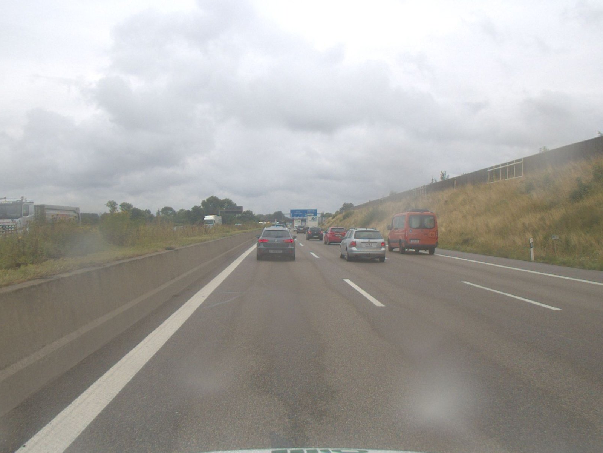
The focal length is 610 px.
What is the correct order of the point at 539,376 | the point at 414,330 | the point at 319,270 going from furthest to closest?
1. the point at 319,270
2. the point at 414,330
3. the point at 539,376

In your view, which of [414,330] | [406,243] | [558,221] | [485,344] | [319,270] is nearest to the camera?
[485,344]

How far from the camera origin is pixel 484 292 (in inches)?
583

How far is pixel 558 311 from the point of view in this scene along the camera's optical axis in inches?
453

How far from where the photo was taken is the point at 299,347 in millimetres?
7829

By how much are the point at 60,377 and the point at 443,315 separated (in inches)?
274

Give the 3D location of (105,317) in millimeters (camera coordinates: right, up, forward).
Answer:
(-2555, -1128, 7897)

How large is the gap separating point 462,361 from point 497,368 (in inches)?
18.7

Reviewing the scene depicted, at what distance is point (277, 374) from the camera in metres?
6.33

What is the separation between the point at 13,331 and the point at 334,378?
3.07m

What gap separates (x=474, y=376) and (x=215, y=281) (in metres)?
11.2

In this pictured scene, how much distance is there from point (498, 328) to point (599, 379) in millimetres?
3152

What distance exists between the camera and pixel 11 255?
925 cm

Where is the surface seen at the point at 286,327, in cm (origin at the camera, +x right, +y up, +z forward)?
(-23, -146, 927)

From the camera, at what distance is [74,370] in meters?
6.33

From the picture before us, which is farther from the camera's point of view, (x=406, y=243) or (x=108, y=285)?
(x=406, y=243)

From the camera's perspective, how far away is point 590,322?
1041 cm

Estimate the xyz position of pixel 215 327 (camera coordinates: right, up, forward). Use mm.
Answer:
(-1309, -1460, 9233)

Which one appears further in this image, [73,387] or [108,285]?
[108,285]

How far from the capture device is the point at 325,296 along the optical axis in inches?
533

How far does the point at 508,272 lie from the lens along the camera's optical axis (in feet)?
71.2

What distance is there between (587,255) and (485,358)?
89.2 ft

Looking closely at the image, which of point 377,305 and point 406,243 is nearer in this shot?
point 377,305
